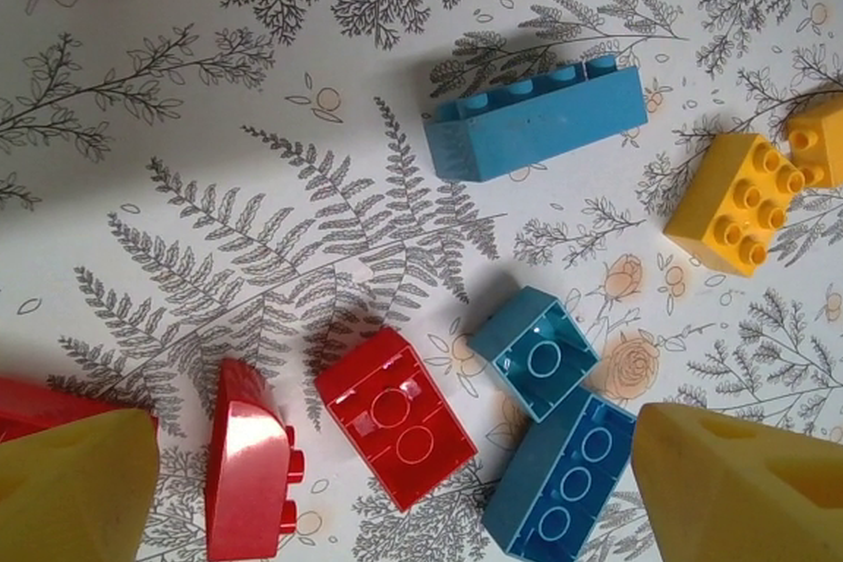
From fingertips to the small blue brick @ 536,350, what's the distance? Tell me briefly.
Distance is 11.8 cm.
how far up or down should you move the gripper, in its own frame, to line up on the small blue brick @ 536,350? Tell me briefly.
It's 5.5 cm down.
